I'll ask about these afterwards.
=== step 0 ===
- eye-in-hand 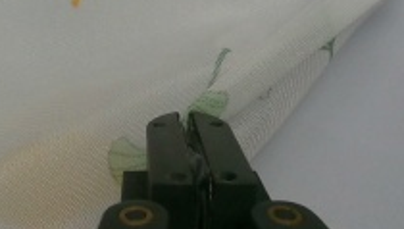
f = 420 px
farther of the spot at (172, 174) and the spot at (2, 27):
the spot at (2, 27)
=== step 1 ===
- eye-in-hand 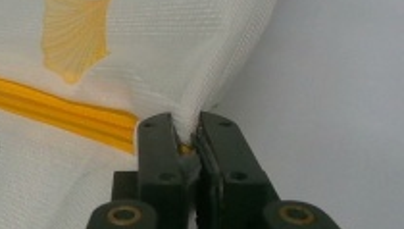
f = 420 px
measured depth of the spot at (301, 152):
6 inches
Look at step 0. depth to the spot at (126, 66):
7 inches
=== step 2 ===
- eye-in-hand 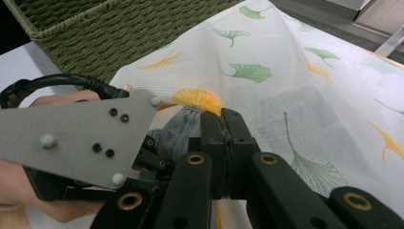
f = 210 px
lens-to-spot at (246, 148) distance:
3 inches
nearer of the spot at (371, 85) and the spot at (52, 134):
the spot at (52, 134)
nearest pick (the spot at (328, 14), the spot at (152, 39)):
the spot at (152, 39)
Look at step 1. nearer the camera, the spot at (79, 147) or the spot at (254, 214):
the spot at (254, 214)
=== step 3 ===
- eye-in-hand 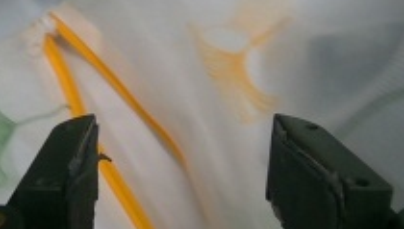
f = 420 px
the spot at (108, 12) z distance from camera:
8 inches
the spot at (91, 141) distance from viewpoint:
4 inches
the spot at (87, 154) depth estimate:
3 inches
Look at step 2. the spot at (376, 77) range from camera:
12 inches
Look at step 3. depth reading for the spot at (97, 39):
8 inches
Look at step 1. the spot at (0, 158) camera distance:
7 inches
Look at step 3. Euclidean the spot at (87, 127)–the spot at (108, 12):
5 inches
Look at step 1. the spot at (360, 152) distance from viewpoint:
6 inches
